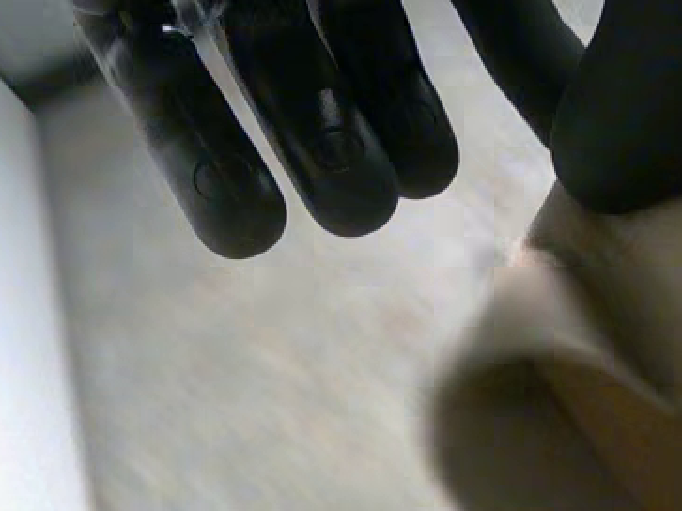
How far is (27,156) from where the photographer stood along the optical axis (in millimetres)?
1199

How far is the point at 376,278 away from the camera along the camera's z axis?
3.017 ft

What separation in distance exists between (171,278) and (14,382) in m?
0.237

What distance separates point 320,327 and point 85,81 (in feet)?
2.360

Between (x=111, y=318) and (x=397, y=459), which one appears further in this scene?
(x=111, y=318)

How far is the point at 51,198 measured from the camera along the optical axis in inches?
46.77

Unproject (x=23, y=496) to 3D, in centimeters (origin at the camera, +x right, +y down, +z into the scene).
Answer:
(-30.8, 23.7, 76.9)

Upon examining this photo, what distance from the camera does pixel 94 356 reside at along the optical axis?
98.7cm

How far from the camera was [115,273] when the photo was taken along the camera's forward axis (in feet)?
3.479

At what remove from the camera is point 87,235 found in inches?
44.03

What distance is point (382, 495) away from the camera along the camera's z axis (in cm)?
76.4

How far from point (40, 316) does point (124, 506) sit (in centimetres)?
27.5

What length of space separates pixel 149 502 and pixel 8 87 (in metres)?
0.768

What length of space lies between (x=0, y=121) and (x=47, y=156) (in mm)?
95

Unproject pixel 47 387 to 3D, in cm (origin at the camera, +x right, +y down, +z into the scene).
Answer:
(-33.9, 15.5, 91.2)

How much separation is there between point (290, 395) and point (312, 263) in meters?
0.181

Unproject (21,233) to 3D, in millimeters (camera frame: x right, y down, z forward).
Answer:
(-424, -30, 1049)

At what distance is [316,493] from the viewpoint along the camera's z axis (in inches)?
31.08

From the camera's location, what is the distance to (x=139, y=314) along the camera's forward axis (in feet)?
3.289

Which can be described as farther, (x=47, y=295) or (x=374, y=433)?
(x=47, y=295)
